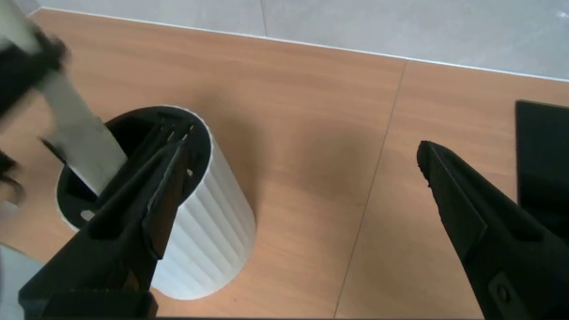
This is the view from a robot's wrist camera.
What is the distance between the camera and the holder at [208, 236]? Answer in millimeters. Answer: About 316 millimeters.
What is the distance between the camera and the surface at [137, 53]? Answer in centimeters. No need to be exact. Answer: About 78 centimeters.
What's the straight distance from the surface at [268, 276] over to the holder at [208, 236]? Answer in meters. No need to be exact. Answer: About 0.14 meters.
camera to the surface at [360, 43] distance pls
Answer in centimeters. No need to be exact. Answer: About 62 centimeters.
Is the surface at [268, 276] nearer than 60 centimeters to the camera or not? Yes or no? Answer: Yes.
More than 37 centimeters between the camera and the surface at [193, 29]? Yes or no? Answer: Yes.
